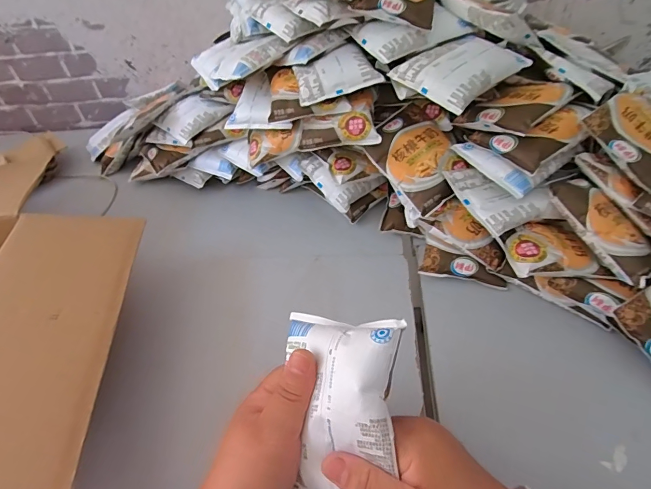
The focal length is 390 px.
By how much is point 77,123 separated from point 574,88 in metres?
0.92

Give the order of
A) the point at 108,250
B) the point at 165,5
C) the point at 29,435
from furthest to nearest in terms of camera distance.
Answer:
1. the point at 165,5
2. the point at 108,250
3. the point at 29,435

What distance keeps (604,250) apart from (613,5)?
1.705ft

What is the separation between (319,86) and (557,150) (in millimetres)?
267

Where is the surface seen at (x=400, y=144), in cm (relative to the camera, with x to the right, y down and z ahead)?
(8.9, -11.8, 46.0)

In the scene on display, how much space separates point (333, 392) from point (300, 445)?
4.5 centimetres

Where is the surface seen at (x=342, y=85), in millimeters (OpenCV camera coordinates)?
(19, -183, 446)

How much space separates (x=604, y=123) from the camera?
0.40 m

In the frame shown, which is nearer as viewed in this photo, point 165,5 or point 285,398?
point 285,398

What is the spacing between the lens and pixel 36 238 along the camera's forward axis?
0.40 meters

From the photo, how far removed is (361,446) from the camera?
0.24 meters

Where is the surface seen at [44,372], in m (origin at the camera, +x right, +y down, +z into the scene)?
(-0.233, 0.106, 0.319)

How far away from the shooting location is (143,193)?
654 millimetres

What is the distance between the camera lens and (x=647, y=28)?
2.180 feet

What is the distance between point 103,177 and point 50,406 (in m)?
0.49

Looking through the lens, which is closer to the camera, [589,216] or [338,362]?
[338,362]

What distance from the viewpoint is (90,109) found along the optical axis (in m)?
0.83

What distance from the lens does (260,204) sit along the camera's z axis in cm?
61.6

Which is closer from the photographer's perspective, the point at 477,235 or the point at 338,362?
the point at 338,362

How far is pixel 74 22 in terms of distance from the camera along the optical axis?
2.308 feet

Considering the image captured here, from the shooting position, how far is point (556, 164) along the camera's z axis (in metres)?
0.42

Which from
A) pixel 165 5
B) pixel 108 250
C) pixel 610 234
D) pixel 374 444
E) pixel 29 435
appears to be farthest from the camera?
pixel 165 5

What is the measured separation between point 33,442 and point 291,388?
0.650 ft
